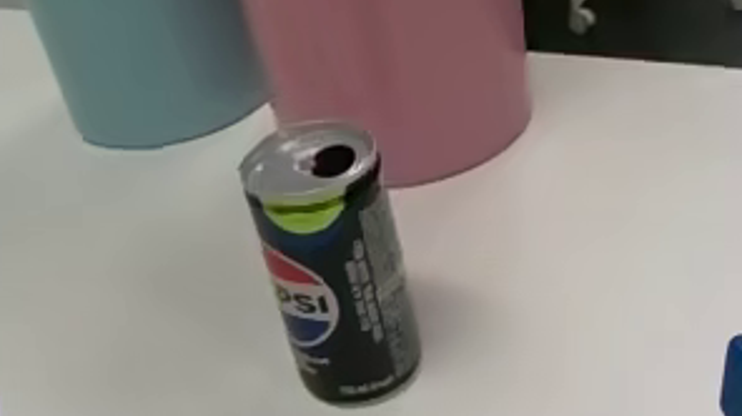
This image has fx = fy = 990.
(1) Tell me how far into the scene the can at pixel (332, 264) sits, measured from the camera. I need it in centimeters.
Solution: Close to 35.7 cm.
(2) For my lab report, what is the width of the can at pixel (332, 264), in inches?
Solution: Something like 1.9 in.
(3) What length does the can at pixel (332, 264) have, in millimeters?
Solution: Around 113 mm, longest side.
